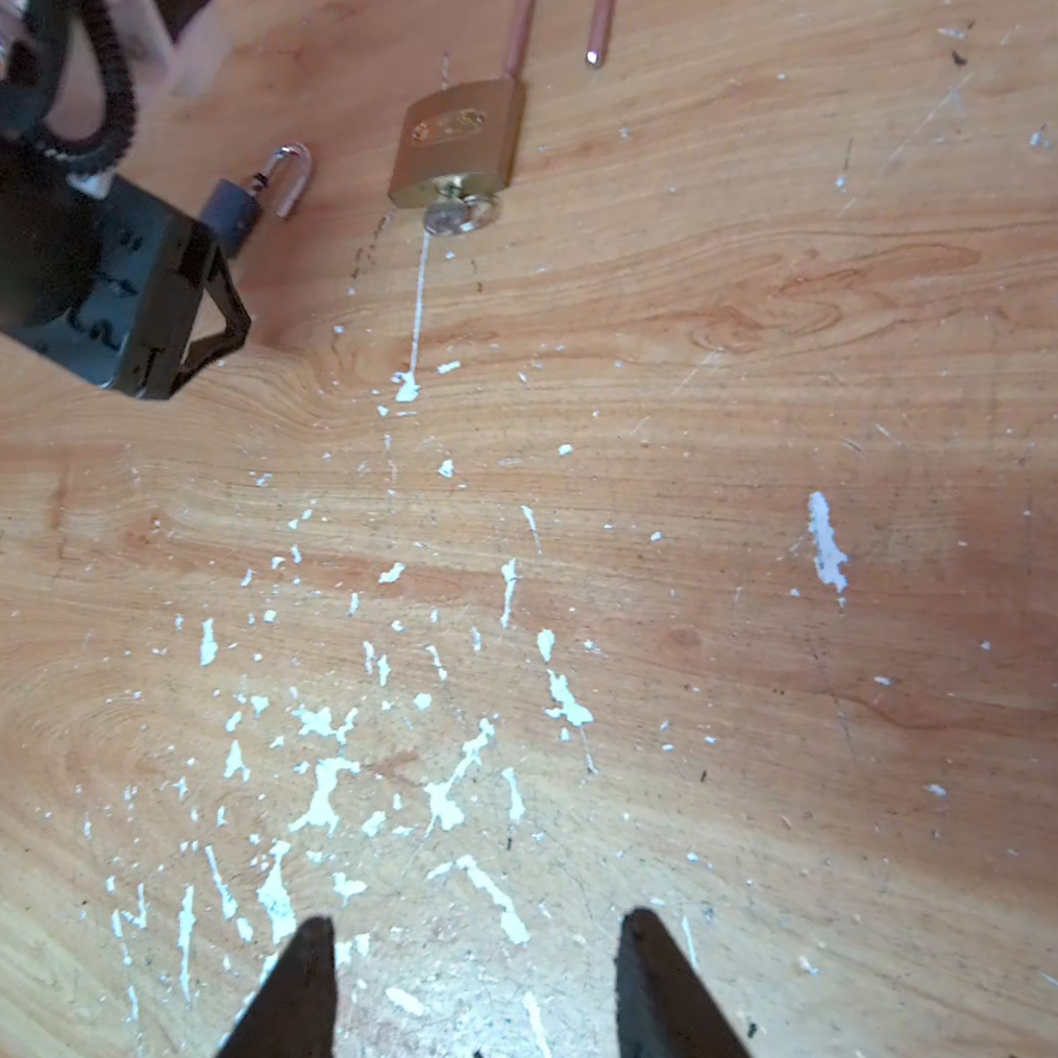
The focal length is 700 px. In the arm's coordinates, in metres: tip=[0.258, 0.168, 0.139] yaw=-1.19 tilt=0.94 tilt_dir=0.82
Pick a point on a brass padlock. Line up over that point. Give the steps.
Brass padlock: at (457, 144)
Where the gripper would land: (696, 878)
Gap right in the image ~ -0.068 m
Gap up in the image ~ 0.273 m
Image right, in the arm's axes = (cos(yaw), sin(yaw)) = (cos(-1.19), sin(-1.19)) = (0.372, -0.928)
Image up, in the arm's axes = (-sin(yaw), cos(yaw)) = (0.928, 0.372)
Move = gap right * image right + gap up * image up = -0.068 * (0.372, -0.928) + 0.273 * (0.928, 0.372) = (0.228, 0.165) m
Target = tip + move = (0.258, 0.168) + (0.228, 0.165) = (0.486, 0.333) m
Length of the move = sqrt(0.228**2 + 0.165**2) = 0.281 m
Lined up already (within 0.02 m)? 0.281 >= 0.02, so no
